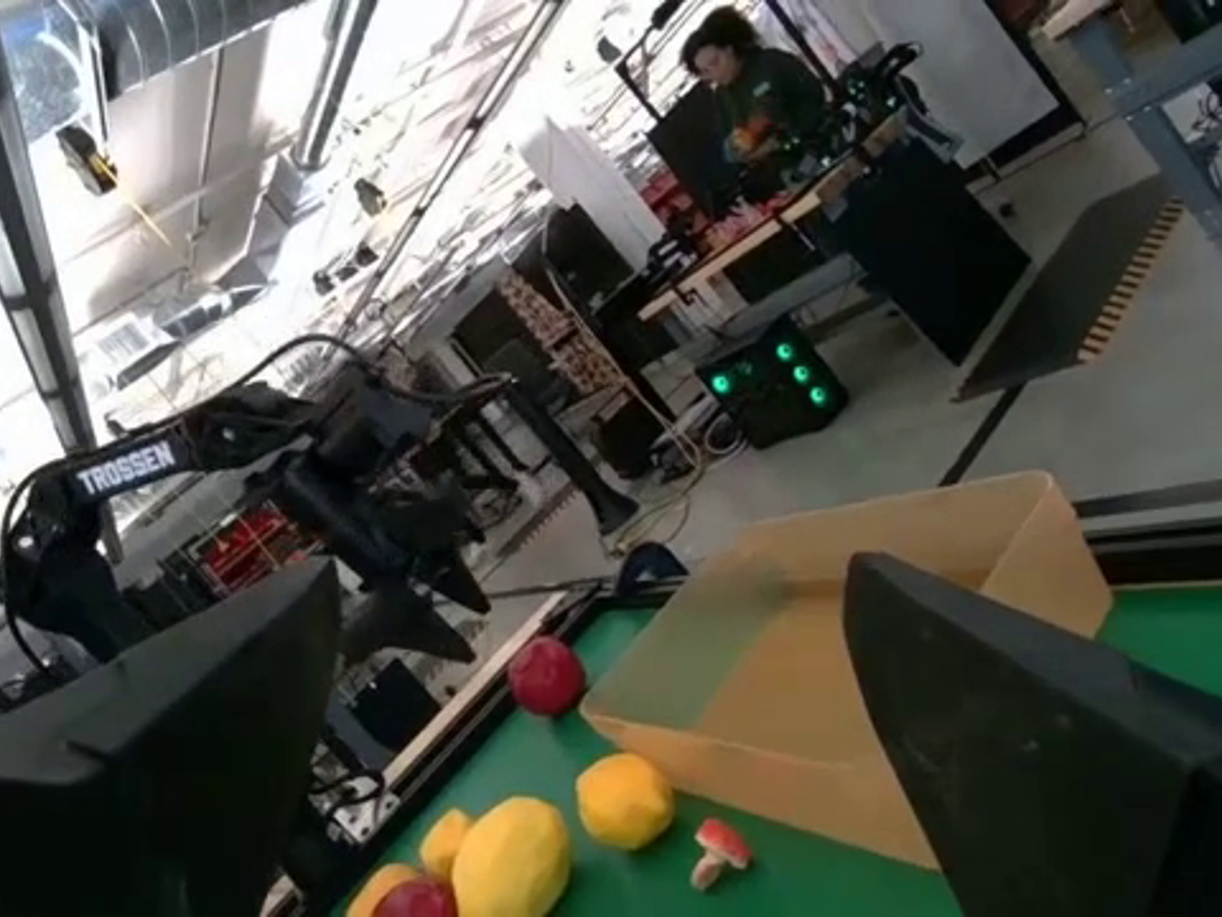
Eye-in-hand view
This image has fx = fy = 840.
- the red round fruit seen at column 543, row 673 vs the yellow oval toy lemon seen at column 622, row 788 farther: the red round fruit
